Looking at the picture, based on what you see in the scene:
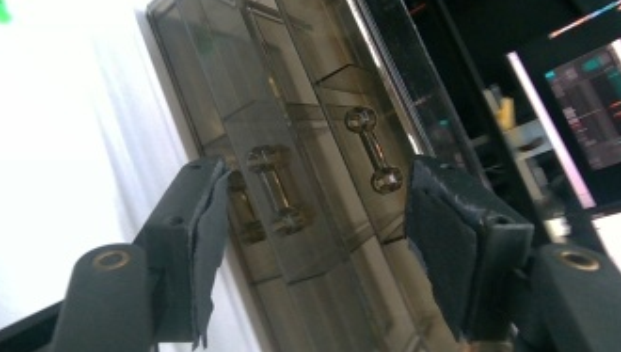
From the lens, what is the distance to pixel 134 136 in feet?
0.570

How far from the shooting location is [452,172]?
96 millimetres

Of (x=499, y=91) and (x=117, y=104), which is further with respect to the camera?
(x=499, y=91)

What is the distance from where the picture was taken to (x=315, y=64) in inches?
6.67

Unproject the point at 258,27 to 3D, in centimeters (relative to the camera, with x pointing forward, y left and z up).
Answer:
(17.6, 2.3, 6.5)

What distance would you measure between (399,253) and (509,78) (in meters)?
1.701

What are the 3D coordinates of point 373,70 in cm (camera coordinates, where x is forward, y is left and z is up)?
(16.0, -2.4, 4.1)

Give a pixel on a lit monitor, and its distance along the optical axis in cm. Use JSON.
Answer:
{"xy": [606, 104], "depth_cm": 146.8}

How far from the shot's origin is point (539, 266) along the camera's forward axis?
0.067 meters

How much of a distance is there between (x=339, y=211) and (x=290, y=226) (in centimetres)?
2.1

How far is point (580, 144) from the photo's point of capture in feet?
4.922

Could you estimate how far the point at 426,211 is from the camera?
95 millimetres

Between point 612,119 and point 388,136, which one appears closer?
point 388,136

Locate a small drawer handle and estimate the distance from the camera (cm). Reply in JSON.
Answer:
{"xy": [275, 189], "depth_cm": 17.1}

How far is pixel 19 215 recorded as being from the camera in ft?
0.405

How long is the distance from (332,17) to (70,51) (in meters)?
0.109

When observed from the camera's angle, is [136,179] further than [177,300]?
Yes

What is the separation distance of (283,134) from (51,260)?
9.5 cm

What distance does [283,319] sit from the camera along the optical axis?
19.0 cm
